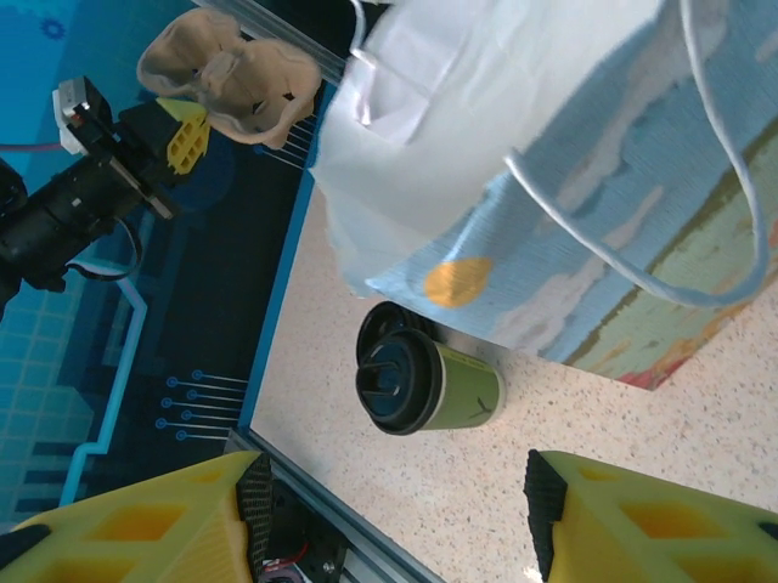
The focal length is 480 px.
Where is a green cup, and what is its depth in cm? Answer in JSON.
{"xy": [417, 385], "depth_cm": 36.7}
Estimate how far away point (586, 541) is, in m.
0.066
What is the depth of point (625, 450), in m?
0.352
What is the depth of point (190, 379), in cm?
84.2
